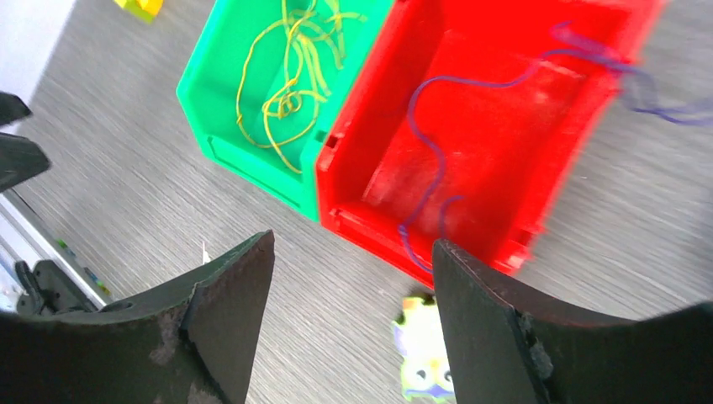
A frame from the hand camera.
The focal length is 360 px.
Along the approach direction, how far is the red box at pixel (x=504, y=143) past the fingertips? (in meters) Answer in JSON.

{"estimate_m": 0.109}

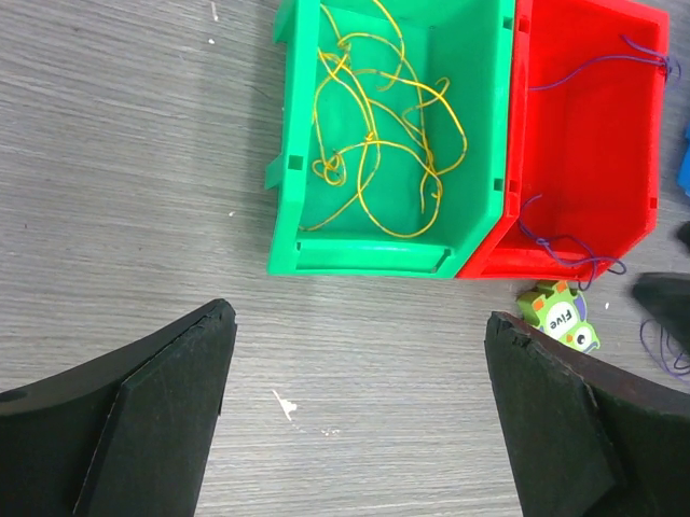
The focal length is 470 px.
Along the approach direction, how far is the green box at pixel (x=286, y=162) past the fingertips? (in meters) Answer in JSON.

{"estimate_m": 0.094}

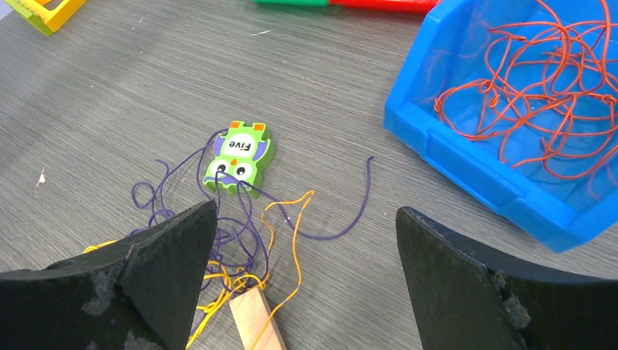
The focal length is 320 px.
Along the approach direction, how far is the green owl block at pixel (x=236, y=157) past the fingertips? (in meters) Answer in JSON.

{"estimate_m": 0.112}

